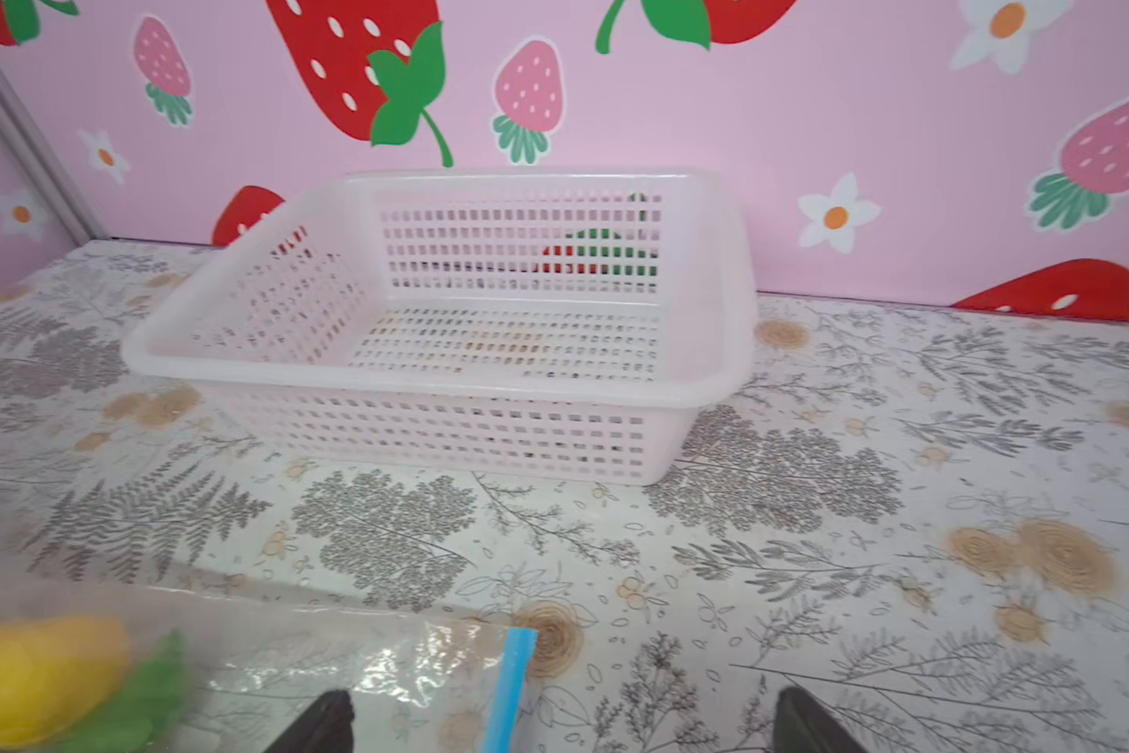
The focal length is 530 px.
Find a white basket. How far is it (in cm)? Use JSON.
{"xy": [469, 321], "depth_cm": 48.1}
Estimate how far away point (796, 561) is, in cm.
29.3
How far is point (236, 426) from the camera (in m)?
0.408
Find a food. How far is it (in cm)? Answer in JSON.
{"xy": [50, 667], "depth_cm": 22.5}
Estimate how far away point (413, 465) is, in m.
0.356
